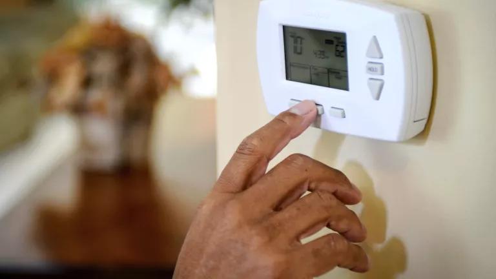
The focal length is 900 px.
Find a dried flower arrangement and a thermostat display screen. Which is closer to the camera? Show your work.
Dried flower arrangement: pixel (107, 91), depth ≈ 230.1 cm
Thermostat display screen: pixel (316, 57), depth ≈ 65.3 cm
Depths: 65.3 < 230.1
Closer to the camera: thermostat display screen
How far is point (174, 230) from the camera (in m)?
1.982
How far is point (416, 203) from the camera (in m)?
0.648
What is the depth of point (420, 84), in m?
0.606
